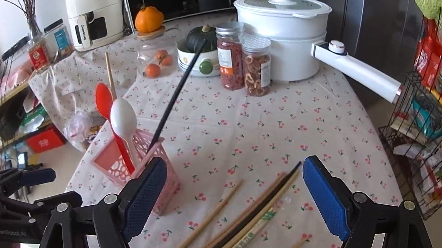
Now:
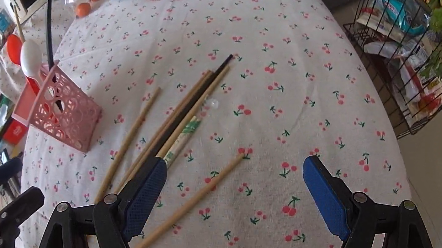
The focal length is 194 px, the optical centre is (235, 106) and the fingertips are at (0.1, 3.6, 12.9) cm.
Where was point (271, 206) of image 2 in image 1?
out of view
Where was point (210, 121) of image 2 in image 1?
[283, 213]
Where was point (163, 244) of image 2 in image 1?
out of view
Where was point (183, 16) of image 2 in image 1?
[258, 116]
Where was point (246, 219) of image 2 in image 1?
out of view
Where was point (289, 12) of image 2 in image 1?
[342, 125]
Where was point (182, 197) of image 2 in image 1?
out of view
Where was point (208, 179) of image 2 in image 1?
out of view
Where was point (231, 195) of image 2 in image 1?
out of view
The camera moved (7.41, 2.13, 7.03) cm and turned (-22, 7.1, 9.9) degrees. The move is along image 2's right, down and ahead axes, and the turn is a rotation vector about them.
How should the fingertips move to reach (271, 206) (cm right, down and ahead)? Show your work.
In image 1: out of view, so can't triangulate
Depth by eye ≈ 15.1 cm
Right of the camera ≈ 3.1 cm
Down from the camera ≈ 8.7 cm
Offset = (right, down, depth) - fingertips = (3.1, 8.7, 15.1) - (0.1, 3.6, 12.9) = (3.0, 5.1, 2.2) cm
If I closed now, would that point be between the fingertips? no
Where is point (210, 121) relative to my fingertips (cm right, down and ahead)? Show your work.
In image 1: (283, 213)
Lens distortion: too large to triangulate
Depth by eye ≈ 19.7 cm
Right of the camera = (x - centre x) * depth / focal length = (210 - 235) * 19.7 / 194 = -2.5 cm
Down from the camera = (y - centre y) * depth / focal length = (121 - 106) * 19.7 / 194 = 1.5 cm
Offset = (right, down, depth) - fingertips = (-2.5, 1.5, 19.7) - (0.1, 3.6, 12.9) = (-2.6, -2.1, 6.8) cm
If I closed now, would that point be between the fingertips? no
